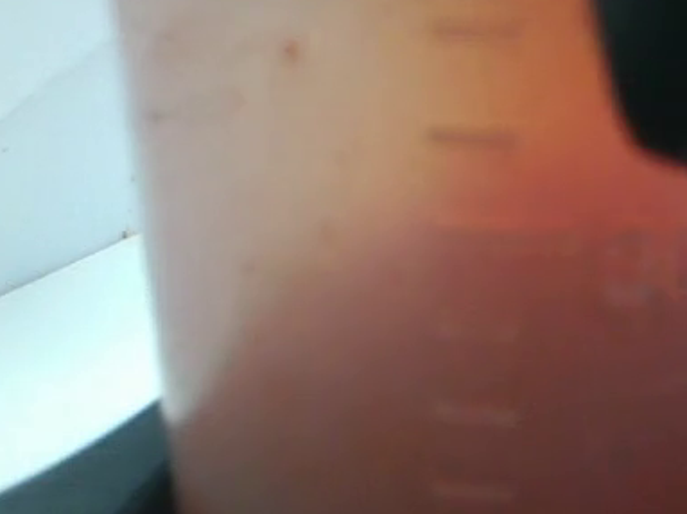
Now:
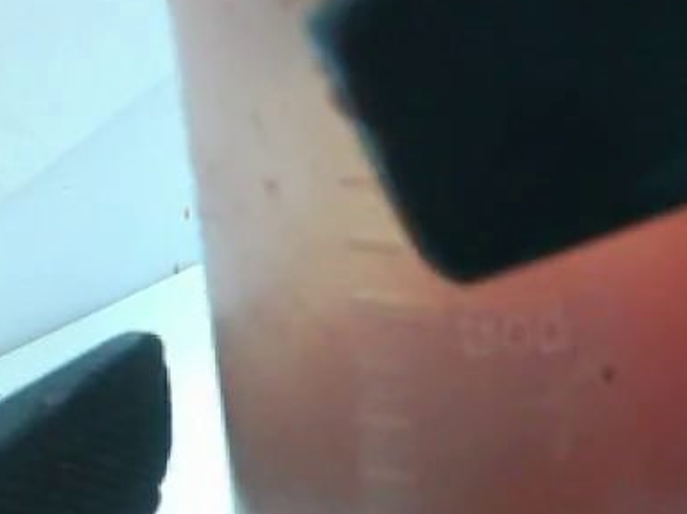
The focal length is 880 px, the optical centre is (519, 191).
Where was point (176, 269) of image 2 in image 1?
[124, 235]
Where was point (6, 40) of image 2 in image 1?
out of view
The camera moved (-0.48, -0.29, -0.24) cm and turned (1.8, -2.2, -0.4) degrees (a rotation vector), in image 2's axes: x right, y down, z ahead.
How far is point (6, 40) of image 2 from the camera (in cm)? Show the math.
Same point in image 1: out of view, so can't triangulate
Depth by eye ≈ 41.5 cm
